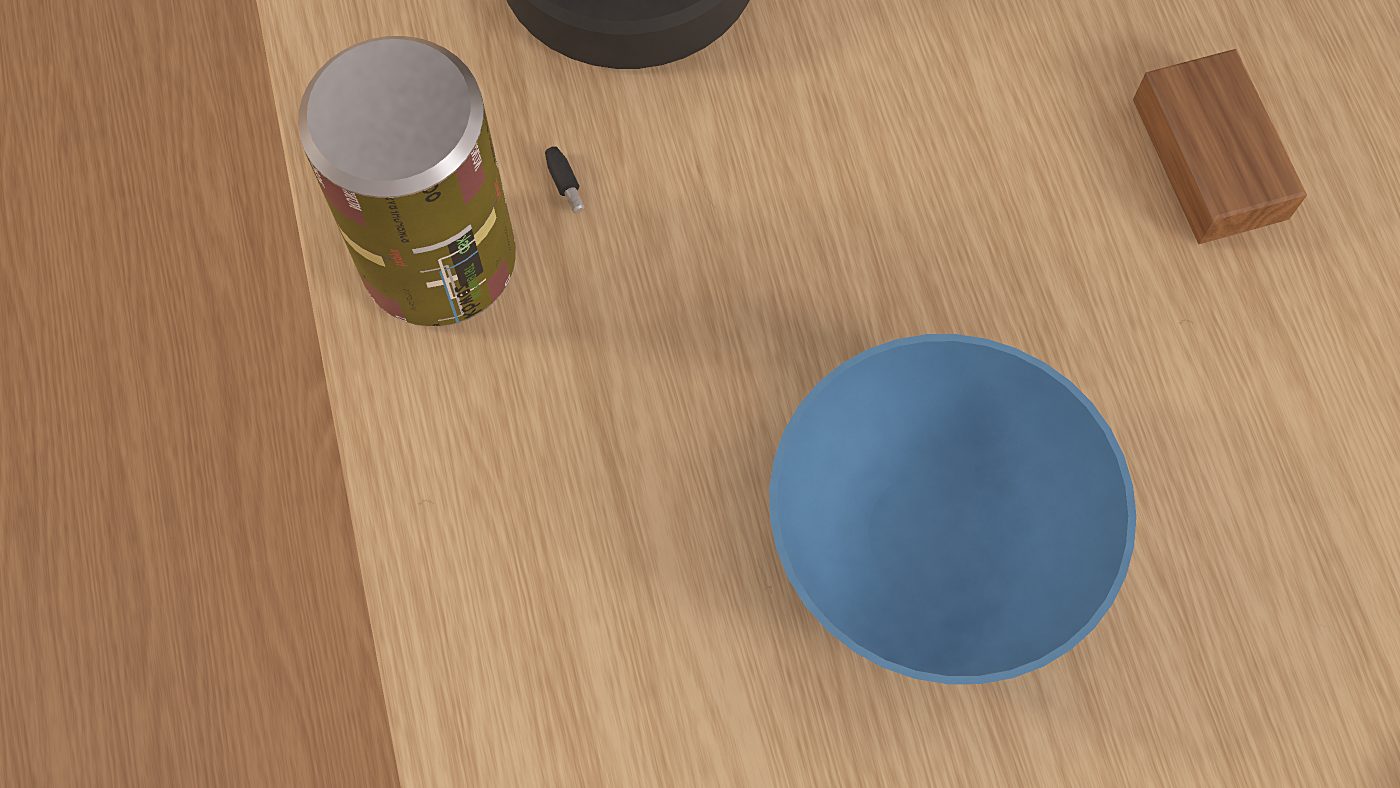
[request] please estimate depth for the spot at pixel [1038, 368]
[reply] 62.7cm
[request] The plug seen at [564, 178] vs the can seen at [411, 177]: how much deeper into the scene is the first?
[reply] 12.7cm
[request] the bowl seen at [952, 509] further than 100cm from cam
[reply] No
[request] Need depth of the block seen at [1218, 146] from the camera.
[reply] 68.7cm
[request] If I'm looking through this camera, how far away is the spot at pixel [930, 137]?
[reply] 71.6cm
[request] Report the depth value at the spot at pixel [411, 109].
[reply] 58.1cm
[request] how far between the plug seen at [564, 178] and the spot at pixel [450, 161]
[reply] 12.7cm
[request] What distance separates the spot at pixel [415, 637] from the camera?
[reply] 63.6cm
